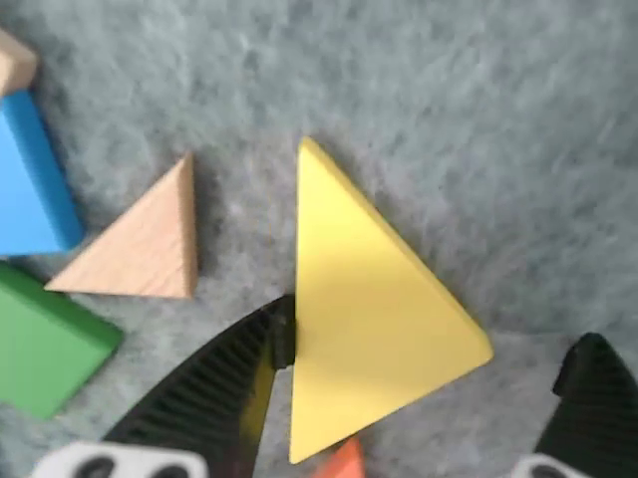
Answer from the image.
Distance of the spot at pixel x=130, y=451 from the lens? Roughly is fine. 3 in.
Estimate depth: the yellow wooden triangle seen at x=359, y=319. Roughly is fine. 4 in.
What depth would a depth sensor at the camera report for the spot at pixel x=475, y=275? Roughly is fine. 4 in.
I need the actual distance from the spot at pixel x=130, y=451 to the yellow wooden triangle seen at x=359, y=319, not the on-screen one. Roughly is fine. 2 in.
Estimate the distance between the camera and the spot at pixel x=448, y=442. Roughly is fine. 5 in.
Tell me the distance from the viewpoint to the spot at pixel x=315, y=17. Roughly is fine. 3 in.
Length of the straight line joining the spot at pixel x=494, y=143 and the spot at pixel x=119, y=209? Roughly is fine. 3 in.
